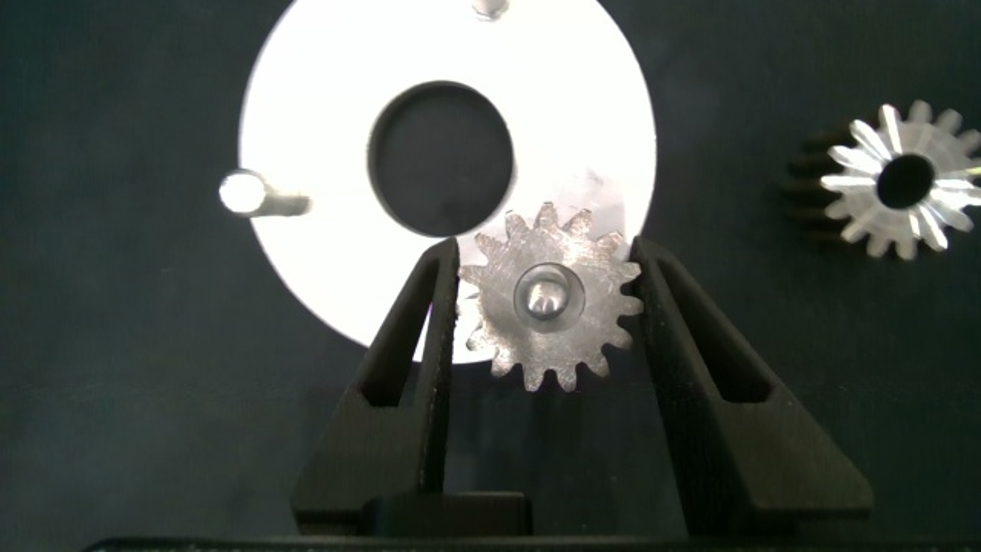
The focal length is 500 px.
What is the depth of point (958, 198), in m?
0.14
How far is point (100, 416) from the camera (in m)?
0.20
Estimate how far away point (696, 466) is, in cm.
8.2
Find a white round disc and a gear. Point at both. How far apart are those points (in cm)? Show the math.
White round disc: pixel (353, 51), depth ≈ 16.0 cm
Gear: pixel (554, 304), depth ≈ 10.7 cm
Difference across the image ≈ 9.8 cm
Depth difference = 16.0 − 10.7 = 5.3 cm
Total distance = √(difference across the image² + depth difference²) = √(9.8² + 5.3²) = 11.1 cm
